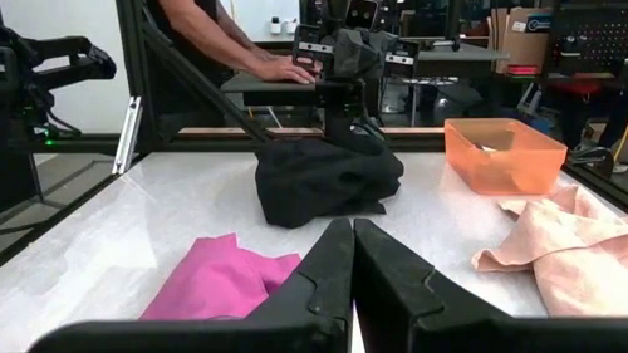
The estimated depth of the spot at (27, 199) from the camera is 2.582 m.
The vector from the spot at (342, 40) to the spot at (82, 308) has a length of 0.427 m.
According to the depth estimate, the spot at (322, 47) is 0.566 m from the camera.
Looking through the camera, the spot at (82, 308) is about 0.365 m away.
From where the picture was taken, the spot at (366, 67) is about 0.540 m away.
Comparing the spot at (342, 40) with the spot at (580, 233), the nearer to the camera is the spot at (580, 233).
